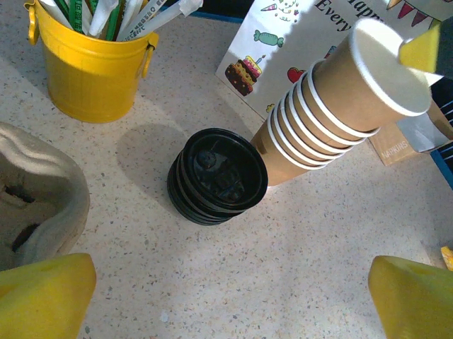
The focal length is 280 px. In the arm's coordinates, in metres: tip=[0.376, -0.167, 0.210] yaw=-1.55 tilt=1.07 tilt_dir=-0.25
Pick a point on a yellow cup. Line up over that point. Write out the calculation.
Yellow cup: at (93, 73)
Where the gripper would land: (134, 306)
Gap right in the picture ≈ -0.081 m
Gap up in the picture ≈ 0.180 m
Picture right, in the arm's axes = (cos(yaw), sin(yaw)) = (cos(-1.55), sin(-1.55)) = (0.021, -1.000)
Picture up, in the arm's axes = (-sin(yaw), cos(yaw)) = (1.000, 0.021)
Move = gap right * picture right + gap up * picture up = -0.081 * (0.021, -1.000) + 0.180 * (1.000, 0.021) = (0.178, 0.085) m
Target = tip + move = (0.376, -0.167) + (0.178, 0.085) = (0.554, -0.082) m
Distance to move = sqrt(0.178^2 + 0.085^2) = 0.197 m
Lined up before moving (within 0.02 m)? 0.197 >= 0.02, so no
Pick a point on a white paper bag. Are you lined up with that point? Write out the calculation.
White paper bag: at (284, 34)
Where the gripper would land: (134, 306)
Gap right in the picture ≈ 0.103 m
Gap up in the picture ≈ 0.294 m
Picture right, in the arm's axes = (cos(yaw), sin(yaw)) = (cos(-1.55), sin(-1.55)) = (0.021, -1.000)
Picture up, in the arm's axes = (-sin(yaw), cos(yaw)) = (1.000, 0.021)
Move = gap right * picture right + gap up * picture up = 0.103 * (0.021, -1.000) + 0.294 * (1.000, 0.021) = (0.296, -0.097) m
Target = tip + move = (0.376, -0.167) + (0.296, -0.097) = (0.672, -0.264) m
Distance to move = sqrt(0.296^2 + (-0.097)^2) = 0.311 m
Lined up (within 0.02 m)? 0.311 >= 0.02, so no
